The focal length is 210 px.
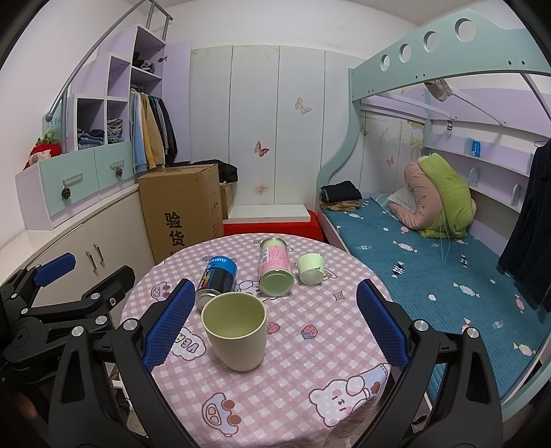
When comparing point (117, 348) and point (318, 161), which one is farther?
point (318, 161)

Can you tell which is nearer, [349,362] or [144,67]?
[349,362]

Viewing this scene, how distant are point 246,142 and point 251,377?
172.9 centimetres

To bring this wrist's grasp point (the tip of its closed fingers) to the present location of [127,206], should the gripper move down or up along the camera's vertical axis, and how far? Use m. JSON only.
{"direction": "up", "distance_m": 0.121}

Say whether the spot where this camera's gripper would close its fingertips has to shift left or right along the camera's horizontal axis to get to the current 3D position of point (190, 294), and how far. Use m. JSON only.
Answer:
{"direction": "left", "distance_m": 0.049}

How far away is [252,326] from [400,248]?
1136 mm

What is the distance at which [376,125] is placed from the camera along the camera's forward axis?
65.26 inches

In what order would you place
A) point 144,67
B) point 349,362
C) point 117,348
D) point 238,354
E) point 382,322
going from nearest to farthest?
1. point 117,348
2. point 382,322
3. point 238,354
4. point 349,362
5. point 144,67

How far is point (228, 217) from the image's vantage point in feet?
5.33

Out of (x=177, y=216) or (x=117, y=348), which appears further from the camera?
(x=177, y=216)

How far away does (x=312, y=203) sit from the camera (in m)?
1.95

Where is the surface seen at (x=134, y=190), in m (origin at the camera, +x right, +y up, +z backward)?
(-0.846, 0.191, -1.054)

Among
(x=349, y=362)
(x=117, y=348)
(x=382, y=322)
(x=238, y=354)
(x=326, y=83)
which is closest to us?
(x=117, y=348)

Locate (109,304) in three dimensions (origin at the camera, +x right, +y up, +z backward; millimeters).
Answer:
(-104, -52, -94)

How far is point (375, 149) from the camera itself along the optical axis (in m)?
1.75

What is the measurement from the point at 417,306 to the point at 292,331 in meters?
0.67

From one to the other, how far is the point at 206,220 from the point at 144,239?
0.46 metres

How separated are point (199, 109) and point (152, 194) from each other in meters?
0.93

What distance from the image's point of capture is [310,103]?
1590 mm

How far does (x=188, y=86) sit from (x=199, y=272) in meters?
1.67

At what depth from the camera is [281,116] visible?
5.345 ft

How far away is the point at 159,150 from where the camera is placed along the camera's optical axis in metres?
1.26

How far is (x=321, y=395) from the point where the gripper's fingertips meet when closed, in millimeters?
223

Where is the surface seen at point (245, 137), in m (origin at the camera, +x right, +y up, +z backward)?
(-0.258, 0.714, -1.686)

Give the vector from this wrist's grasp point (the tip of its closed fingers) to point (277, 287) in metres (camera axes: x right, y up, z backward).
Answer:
(0.003, -0.090, -0.270)

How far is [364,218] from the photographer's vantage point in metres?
1.52

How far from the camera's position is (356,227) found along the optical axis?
137.4cm
